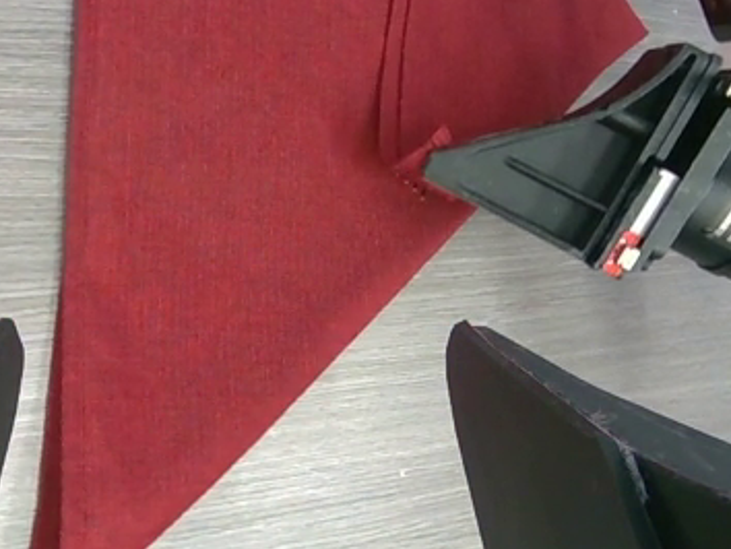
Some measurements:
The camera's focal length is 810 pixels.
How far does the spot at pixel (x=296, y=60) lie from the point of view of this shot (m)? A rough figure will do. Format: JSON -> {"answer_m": 0.39}
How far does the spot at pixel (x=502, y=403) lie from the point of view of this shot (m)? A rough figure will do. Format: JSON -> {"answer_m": 0.12}
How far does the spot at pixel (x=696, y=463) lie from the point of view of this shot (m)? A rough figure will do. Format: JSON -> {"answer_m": 0.09}
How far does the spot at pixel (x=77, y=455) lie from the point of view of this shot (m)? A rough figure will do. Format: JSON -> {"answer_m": 0.35}
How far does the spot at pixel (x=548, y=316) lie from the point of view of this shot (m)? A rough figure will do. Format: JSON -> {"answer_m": 0.48}
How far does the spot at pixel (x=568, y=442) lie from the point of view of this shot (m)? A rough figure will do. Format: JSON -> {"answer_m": 0.10}
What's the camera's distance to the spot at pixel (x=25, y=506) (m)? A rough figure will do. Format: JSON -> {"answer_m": 0.34}
